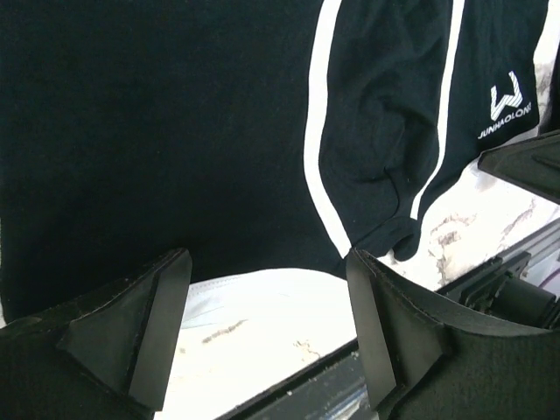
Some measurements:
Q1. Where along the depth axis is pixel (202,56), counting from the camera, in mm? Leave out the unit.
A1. 127

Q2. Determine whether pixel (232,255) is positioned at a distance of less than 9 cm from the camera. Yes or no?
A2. No.

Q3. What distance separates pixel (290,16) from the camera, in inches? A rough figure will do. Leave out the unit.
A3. 5

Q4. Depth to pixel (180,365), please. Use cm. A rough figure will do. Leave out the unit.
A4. 18

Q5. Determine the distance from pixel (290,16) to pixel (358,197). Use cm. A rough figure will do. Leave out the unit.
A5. 11

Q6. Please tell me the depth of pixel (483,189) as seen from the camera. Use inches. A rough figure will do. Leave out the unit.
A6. 13

